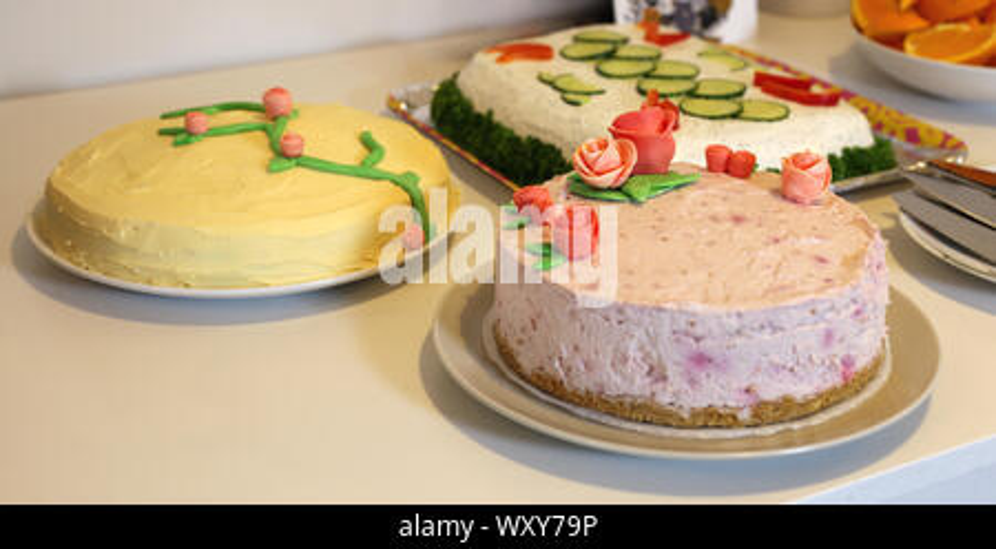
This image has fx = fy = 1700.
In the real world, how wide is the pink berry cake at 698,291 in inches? 9 inches
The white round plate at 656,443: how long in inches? 12 inches
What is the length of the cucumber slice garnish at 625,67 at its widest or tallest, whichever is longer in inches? 2 inches
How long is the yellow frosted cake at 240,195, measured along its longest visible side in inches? 11 inches
